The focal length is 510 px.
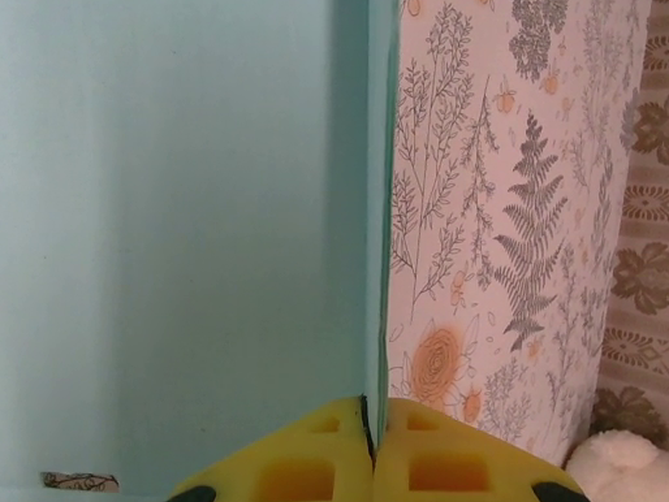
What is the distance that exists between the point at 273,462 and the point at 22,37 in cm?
12.5

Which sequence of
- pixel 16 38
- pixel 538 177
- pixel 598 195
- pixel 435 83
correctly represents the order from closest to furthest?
pixel 16 38
pixel 435 83
pixel 538 177
pixel 598 195

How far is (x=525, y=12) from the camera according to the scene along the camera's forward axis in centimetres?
28.1

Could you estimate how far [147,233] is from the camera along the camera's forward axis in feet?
0.51

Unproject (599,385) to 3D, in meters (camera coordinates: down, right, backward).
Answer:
(0.136, 0.267, -0.499)

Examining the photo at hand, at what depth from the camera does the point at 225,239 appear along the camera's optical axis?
0.533ft

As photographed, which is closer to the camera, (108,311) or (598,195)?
(108,311)

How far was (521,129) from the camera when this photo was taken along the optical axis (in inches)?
11.73

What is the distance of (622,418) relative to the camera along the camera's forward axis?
484mm

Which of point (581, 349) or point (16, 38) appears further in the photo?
point (581, 349)

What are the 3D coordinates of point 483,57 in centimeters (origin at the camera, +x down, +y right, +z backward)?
(-10.2, 7.9, -26.0)

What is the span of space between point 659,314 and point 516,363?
8.42 inches

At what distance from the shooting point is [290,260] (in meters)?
0.17

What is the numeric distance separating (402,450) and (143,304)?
0.11 m

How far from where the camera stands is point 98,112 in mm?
143

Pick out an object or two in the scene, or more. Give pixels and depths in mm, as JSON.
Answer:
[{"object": "teal box", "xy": [154, 181], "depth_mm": 153}]

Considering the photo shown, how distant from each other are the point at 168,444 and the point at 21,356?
5.2 cm

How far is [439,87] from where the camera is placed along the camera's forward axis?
0.24 meters
